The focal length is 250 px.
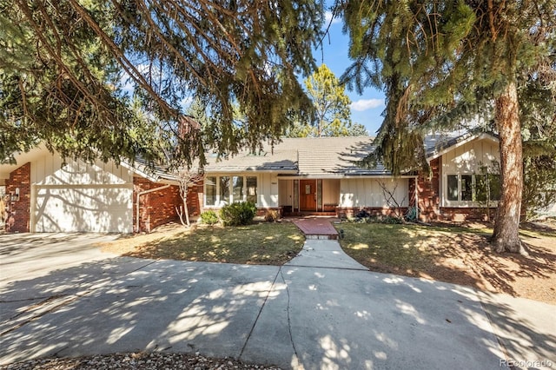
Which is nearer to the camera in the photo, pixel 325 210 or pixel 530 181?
pixel 530 181

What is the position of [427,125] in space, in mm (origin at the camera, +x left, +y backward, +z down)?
(-4088, -6895, -1623)

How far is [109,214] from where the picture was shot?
11.4 metres

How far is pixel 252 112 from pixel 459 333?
15.0 ft

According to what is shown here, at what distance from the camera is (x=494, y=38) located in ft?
8.97

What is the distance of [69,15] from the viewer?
4398 millimetres

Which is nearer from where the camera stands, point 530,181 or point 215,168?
point 530,181

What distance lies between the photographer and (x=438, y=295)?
4.80 meters

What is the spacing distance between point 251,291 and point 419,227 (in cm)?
825

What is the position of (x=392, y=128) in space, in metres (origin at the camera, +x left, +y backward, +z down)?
(-2.45, -5.43, -1.22)

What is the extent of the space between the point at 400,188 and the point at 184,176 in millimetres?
10808

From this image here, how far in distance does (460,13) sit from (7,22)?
14.5 ft

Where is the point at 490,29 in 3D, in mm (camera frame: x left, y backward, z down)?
(-2378, -2830, -1746)

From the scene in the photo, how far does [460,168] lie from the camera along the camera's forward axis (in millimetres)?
12398

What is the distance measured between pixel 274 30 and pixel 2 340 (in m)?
5.42

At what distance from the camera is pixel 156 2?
3.57 metres

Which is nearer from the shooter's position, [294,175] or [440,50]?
[440,50]

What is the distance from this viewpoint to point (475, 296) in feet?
15.8

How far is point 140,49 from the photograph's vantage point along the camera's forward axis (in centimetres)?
472

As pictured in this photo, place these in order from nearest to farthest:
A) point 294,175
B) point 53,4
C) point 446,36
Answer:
point 446,36 → point 53,4 → point 294,175

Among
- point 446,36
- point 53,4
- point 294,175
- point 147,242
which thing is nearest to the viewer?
point 446,36

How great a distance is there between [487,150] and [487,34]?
12273 mm

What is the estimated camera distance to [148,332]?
352cm
